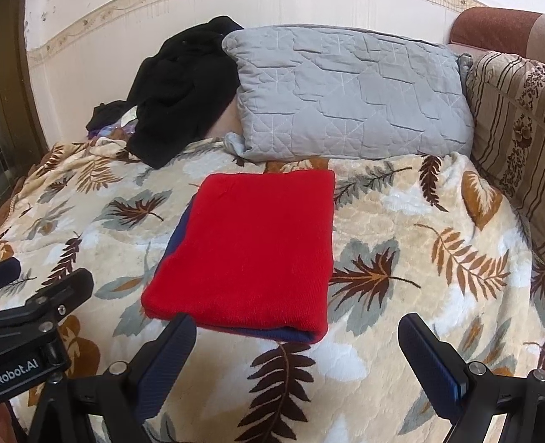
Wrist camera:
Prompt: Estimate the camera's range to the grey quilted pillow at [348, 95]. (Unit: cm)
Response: 46.2 cm

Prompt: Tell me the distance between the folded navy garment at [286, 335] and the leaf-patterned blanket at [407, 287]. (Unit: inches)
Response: 6.3 in

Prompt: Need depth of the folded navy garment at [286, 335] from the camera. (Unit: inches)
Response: 9.0 in

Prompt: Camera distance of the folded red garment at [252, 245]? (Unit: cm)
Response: 28.1 cm

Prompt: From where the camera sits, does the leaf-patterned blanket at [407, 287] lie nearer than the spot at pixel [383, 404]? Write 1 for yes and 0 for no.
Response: 0

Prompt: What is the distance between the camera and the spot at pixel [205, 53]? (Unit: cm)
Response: 64.7 cm

